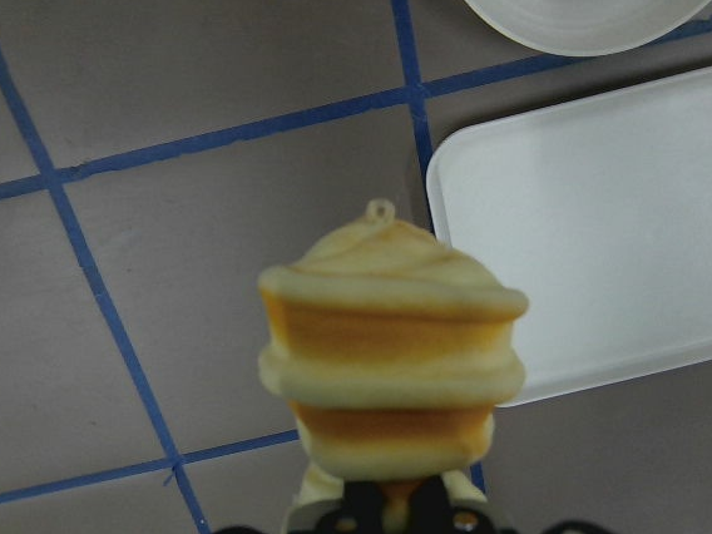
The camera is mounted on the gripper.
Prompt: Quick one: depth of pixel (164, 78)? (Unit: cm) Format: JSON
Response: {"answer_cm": 35.1}

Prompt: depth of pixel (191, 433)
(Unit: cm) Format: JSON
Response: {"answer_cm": 46.1}

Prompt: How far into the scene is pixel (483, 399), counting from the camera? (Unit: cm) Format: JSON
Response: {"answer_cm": 12.2}

